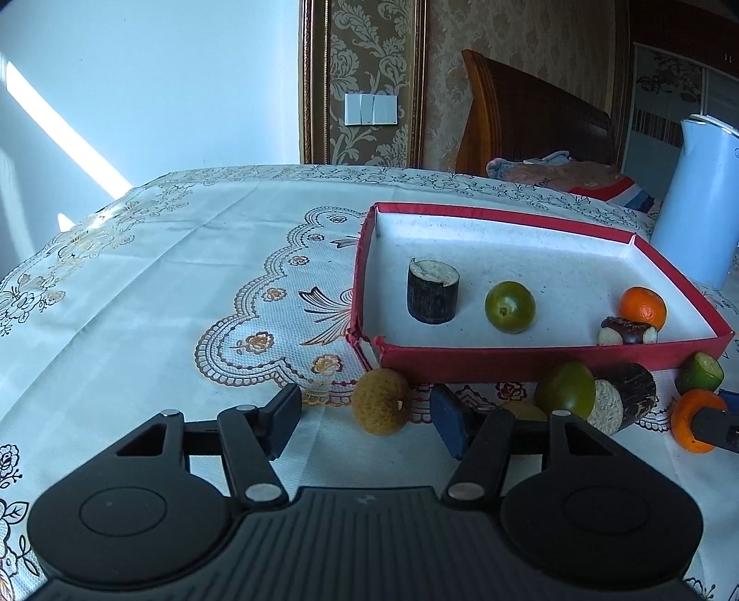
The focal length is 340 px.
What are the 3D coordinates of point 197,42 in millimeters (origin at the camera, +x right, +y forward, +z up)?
(-388, 552, 614)

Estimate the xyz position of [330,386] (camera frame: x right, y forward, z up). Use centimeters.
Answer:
(-1.9, 17.8, -4.1)

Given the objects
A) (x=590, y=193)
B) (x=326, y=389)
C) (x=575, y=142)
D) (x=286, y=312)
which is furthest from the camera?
(x=575, y=142)

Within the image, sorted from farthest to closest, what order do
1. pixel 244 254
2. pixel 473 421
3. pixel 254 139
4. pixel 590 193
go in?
1. pixel 590 193
2. pixel 254 139
3. pixel 244 254
4. pixel 473 421

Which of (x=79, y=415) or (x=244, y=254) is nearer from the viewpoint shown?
(x=79, y=415)

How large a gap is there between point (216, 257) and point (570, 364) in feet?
0.946

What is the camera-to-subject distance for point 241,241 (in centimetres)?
32.1

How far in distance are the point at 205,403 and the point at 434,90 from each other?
1.175 meters

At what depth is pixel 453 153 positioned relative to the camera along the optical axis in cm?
116.7

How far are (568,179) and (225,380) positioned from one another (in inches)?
51.60

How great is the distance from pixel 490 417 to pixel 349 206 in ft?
1.163

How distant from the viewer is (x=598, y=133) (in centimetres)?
169.6

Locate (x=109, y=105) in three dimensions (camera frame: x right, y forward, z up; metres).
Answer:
(-0.579, 0.518, 0.457)

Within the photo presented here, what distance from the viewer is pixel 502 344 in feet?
0.679

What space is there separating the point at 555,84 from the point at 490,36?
0.648 meters

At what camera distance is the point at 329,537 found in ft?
0.159

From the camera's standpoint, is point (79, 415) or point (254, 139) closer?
point (79, 415)

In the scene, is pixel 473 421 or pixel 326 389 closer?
pixel 473 421

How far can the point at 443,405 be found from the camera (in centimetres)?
12.1

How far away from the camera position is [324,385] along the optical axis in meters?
0.179

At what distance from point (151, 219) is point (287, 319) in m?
0.308

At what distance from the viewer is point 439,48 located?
35.54 inches

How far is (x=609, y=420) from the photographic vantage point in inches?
5.49
